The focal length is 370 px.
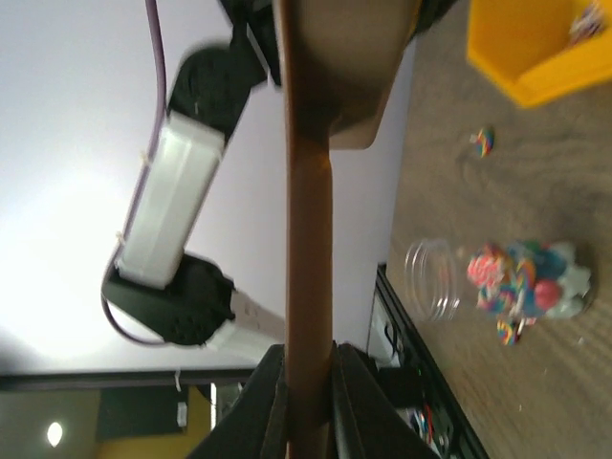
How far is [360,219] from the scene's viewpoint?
30.91 inches

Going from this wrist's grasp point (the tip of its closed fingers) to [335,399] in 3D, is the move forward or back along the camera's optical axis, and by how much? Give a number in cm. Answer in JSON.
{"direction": "back", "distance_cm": 2.8}

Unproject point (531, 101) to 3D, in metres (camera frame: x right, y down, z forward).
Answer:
(0.174, -0.098, 0.282)

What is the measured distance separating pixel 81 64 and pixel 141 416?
89.4 centimetres

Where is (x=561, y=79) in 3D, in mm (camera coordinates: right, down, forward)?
(170, -99, 243)

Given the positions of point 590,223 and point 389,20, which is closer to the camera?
point 389,20

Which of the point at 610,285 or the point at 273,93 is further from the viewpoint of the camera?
the point at 273,93

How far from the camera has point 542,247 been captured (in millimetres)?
281

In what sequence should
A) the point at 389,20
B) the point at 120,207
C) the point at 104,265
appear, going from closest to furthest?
the point at 389,20 < the point at 120,207 < the point at 104,265

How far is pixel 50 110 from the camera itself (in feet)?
2.115

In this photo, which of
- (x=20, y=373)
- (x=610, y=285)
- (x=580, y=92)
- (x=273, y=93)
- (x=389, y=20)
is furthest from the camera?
(x=20, y=373)

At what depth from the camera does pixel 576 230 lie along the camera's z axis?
284 mm

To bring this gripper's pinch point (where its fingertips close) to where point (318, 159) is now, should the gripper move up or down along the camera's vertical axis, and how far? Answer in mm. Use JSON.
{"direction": "up", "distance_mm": 50}

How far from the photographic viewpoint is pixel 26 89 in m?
0.629

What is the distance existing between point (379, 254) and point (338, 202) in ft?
0.513

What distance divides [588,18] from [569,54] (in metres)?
0.082

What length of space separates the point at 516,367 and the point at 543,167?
0.620ft

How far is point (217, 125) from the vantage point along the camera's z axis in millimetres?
314

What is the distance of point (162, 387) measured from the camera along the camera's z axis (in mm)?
1055

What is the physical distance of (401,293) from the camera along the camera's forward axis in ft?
2.206

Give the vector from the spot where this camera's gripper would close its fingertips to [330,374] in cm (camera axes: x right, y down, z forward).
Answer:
(0.4, -0.5, -1.9)

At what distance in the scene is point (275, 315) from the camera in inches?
19.56

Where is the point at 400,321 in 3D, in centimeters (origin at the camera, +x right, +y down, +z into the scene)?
(17.4, 16.8, 67.5)

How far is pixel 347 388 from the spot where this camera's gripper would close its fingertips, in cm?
2.9

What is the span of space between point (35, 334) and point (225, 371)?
1.415ft

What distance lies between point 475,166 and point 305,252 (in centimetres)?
40.8

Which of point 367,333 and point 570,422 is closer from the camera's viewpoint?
point 570,422
